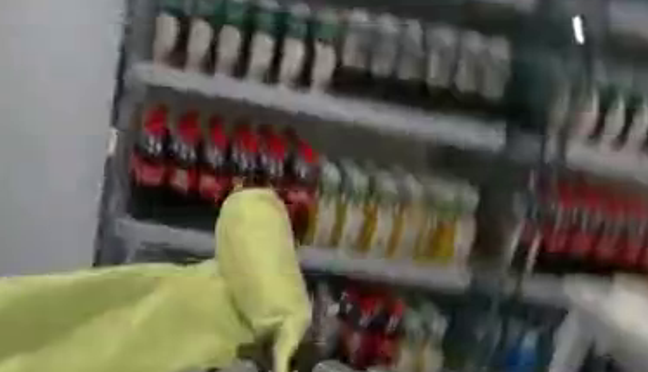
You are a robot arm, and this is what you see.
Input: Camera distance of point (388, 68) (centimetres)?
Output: 141.1
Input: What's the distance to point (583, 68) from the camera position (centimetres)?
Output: 135.1
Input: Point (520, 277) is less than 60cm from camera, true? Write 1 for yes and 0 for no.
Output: 0
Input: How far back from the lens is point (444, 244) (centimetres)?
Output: 149.7
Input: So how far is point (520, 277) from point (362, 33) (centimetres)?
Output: 69.4
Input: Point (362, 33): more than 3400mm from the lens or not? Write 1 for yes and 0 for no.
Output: 0
